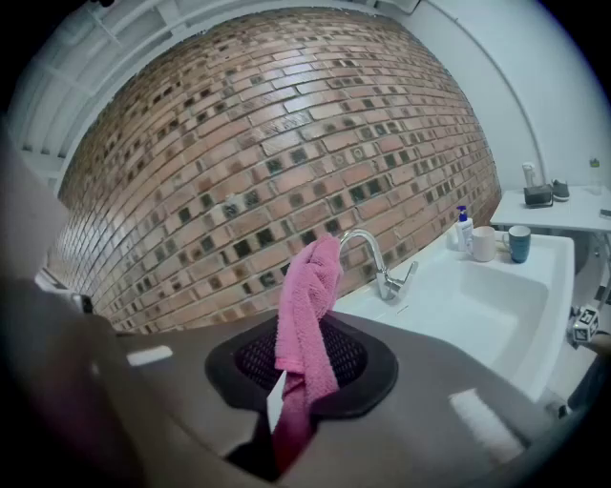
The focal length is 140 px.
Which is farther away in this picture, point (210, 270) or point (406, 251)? point (406, 251)
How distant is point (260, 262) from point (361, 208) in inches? 13.8 inches
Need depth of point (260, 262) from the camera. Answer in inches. 16.4 inches
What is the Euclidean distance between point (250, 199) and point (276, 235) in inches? 5.1 inches
